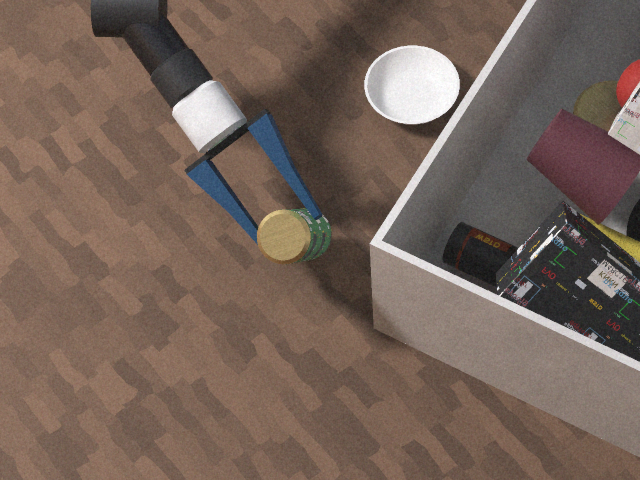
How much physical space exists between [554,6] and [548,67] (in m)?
0.10

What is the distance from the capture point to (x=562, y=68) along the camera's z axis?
2258 millimetres

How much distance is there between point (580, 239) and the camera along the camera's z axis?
1.95 meters

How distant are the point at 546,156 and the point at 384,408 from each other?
0.976 feet

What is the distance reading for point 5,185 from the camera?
7.273 feet

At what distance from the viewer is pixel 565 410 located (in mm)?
2027

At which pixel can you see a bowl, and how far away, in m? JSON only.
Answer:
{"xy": [412, 84], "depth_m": 2.255}

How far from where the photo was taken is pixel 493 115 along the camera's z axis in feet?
7.03

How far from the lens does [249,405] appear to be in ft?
6.79

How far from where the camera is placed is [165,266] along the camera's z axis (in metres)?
2.16

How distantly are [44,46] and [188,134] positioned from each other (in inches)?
12.56

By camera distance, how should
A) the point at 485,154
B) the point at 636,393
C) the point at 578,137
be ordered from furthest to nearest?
the point at 485,154 → the point at 578,137 → the point at 636,393

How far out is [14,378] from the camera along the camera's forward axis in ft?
6.88

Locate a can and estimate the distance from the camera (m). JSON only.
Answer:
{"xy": [293, 236], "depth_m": 1.999}

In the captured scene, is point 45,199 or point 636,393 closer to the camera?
point 636,393

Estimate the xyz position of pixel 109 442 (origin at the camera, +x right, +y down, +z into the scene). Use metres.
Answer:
(-0.209, 0.201, 2.057)

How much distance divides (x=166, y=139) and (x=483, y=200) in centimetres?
34.9

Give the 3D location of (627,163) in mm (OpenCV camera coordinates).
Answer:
(303, -75, 2042)

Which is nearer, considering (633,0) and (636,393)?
(636,393)
